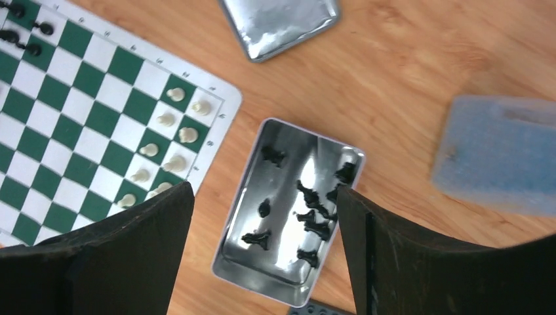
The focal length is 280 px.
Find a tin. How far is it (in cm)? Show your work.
Location: (233, 220)
Edges: (256, 292), (316, 133)
Span in the image = sqrt((316 - 256)^2 + (292 - 133)^2) = 170 px
Actual span: about 19.7 cm
Distance = focal length * actual span / span in the image = 280 * 19.7 / 170 = 32.4 cm
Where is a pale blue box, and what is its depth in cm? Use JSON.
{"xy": [501, 154], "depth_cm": 23.4}
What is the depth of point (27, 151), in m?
0.368
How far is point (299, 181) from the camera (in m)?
0.346
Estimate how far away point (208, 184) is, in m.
0.356
